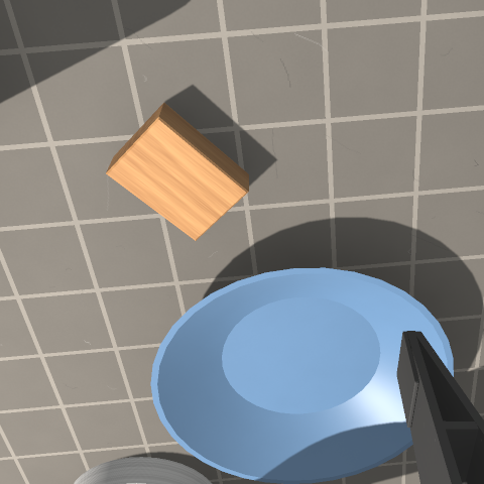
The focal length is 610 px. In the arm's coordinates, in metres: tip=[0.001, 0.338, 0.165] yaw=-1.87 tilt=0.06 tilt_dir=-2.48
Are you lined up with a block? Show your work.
Block: pixel (178, 172)
Going straight down, the gripper lands at: (221, 131)
Error right in the picture ~ -0.016 m
Error up in the picture ~ -0.010 m
Picture right, in the arm's axes = (cos(yaw), sin(yaw)) = (cos(-1.87), sin(-1.87)) = (-0.295, -0.956)
Picture up, in the arm's axes = (-sin(yaw), cos(yaw)) = (0.956, -0.295)
Move = error right * picture right + error up * picture up = -0.016 * (-0.295, -0.956) + (-0.010) * (0.956, -0.295) = (-0.005, 0.018) m
New position = tip + move = (0.001, 0.338) + (-0.005, 0.018) = (-0.004, 0.356) m
Length of the move = sqrt((-0.005)**2 + 0.018**2) = 0.019 m
Lined up (within 0.02 m)? 0.019 < 0.02, so yes
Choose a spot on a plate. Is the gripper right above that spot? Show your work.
Plate: pixel (291, 375)
Going straight down, the gripper lands at: (221, 131)
Error right in the picture ~ 0.030 m
Error up in the picture ~ -0.132 m
Picture right, in the arm's axes = (cos(yaw), sin(yaw)) = (cos(-1.87), sin(-1.87)) = (-0.295, -0.956)
Picture up, in the arm's axes = (-sin(yaw), cos(yaw)) = (0.956, -0.295)
Move = error right * picture right + error up * picture up = 0.030 * (-0.295, -0.956) + (-0.132) * (0.956, -0.295) = (-0.135, 0.010) m
New position = tip + move = (0.001, 0.338) + (-0.135, 0.010) = (-0.134, 0.348) m
Length of the move = sqrt((-0.135)**2 + 0.010**2) = 0.135 m
Lined up (within 0.02 m)? 0.135 >= 0.02, so no
